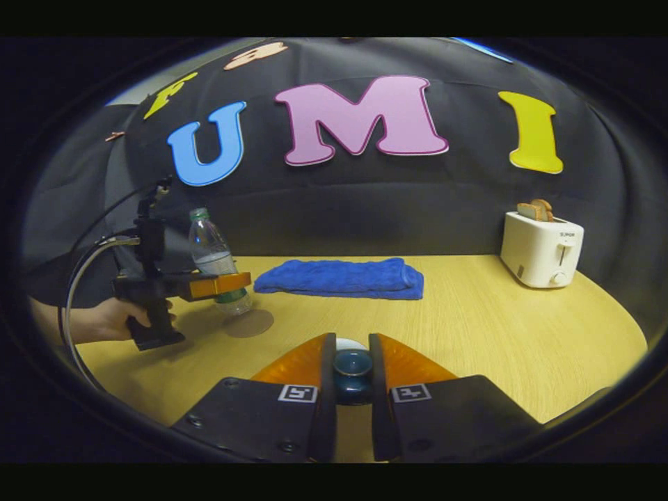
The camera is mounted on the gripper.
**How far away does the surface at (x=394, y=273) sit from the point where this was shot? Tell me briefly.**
Somewhere near 45.4 centimetres.

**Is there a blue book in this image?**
Nope.

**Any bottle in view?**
Yep.

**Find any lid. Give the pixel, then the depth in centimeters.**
(x=352, y=363), 10.5 centimetres

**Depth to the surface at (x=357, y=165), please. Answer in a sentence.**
The depth is 50.8 centimetres.

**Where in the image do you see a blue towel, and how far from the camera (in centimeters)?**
(x=342, y=277), 47.4 centimetres

